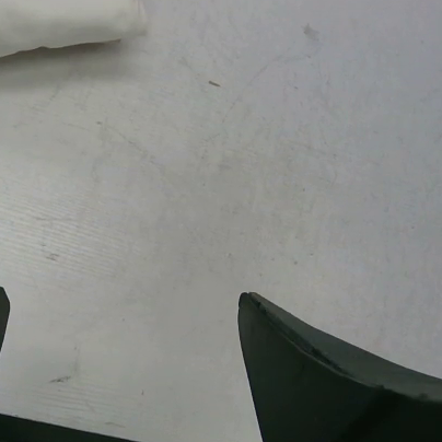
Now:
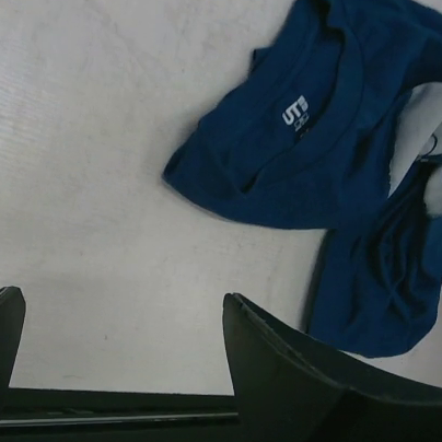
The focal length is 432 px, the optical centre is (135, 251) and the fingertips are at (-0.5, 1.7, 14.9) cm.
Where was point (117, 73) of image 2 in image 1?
[152, 188]
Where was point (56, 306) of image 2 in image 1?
[101, 362]
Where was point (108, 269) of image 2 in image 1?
[145, 334]
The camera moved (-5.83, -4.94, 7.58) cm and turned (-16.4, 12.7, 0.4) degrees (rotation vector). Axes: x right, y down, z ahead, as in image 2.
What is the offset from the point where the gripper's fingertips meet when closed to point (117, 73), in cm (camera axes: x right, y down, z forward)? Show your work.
Match in image 1: (152, 188)
Lens distortion: small
Corrected for the turn = (152, 188) rotated by (16.4, -12.7, -0.4) degrees = (51, 50)
Shift in x = 51 - 117 = -66 px
Pixels from centre = 51 - 135 = -84 px
Depth = (focal length · move right - pixels from centre · move ahead) / shift = (432 · (-5.83) - (-84) · 7.58) / (-66) = (-2518.56 - (-636.72)) / (-66) = -1881.84 / (-66) = 28.5 cm
Right of the camera = (x - centre x) · depth / focal length = (117 - 135) · 28.5 / 432 = -1.2 cm
Down from the camera = (y - centre y) · depth / focal length = (73 - 251) · 28.5 / 432 = -11.7 cm
From the fingertips = (right, down, depth) - fingertips = (-1.2, -11.7, 28.5) - (-0.5, 1.7, 14.9) = (-0.7, -13.4, 13.6) cm
If I closed now, would that point be between the fingertips? no
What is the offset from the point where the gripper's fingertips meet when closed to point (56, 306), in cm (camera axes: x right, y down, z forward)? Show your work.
Match in image 1: (101, 362)
Lens distortion: small
Corrected for the turn = (101, 362) rotated by (16.4, -12.7, -0.4) degrees = (4, 238)
Shift in y = 238 - 306 = -68 px
Pixels from centre = 238 - 251 = -13 px
Depth = (focal length · move down - pixels from centre · move ahead) / shift = (432 · (-4.94) - (-13) · 7.58) / (-68) = (-2134.08 - (-98.54)) / (-68) = -2035.54 / (-68) = 29.9 cm
Right of the camera = (x - centre x) · depth / focal length = (56 - 135) · 29.9 / 432 = -5.5 cm
Down from the camera = (y - centre y) · depth / focal length = (306 - 251) · 29.9 / 432 = 3.8 cm
From the fingertips = (right, down, depth) - fingertips = (-5.5, 3.8, 29.9) - (-0.5, 1.7, 14.9) = (-5.0, 2.1, 15.0) cm
If I closed now, would that point be between the fingertips? no
